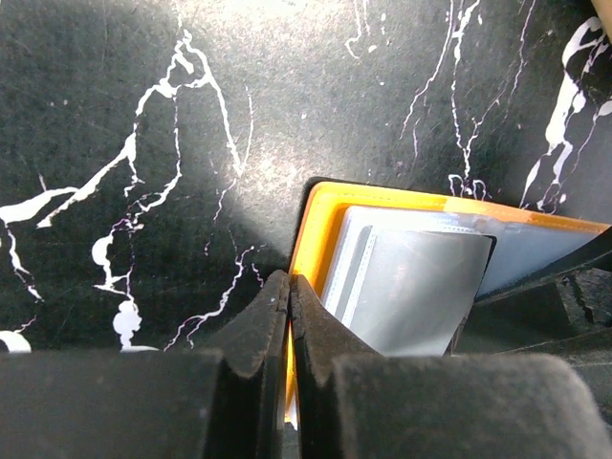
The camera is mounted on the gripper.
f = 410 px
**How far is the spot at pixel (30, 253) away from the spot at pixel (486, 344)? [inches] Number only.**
6.8

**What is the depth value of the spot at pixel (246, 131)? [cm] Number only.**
12.4

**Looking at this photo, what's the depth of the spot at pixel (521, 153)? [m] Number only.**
0.170

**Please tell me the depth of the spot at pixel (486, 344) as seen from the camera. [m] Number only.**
0.177

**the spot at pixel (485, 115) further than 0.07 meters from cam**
yep

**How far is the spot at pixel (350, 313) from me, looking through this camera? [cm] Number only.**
15.1

